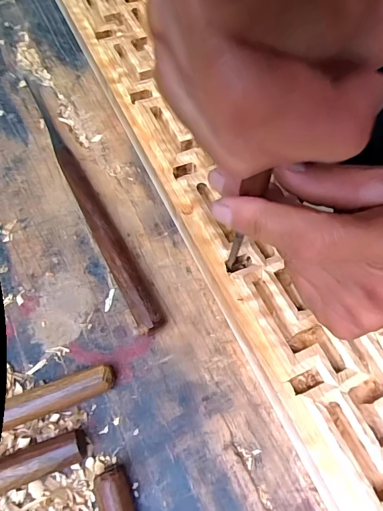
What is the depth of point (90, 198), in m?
0.279
